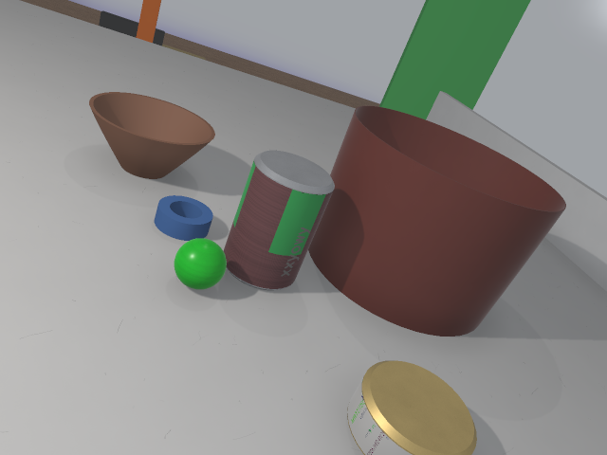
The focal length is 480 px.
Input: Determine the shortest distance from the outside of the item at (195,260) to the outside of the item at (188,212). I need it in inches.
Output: 1.7
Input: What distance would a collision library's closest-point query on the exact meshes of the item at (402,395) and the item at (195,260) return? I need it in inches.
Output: 5.5
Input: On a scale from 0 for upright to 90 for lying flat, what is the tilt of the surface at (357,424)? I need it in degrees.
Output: 0
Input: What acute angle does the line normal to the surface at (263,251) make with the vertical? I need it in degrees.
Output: 90
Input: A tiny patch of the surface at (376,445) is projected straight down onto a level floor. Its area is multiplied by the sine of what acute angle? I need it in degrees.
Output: 0
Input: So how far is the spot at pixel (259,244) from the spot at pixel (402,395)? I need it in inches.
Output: 6.6
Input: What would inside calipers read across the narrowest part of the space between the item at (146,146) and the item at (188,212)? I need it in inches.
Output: 1.8
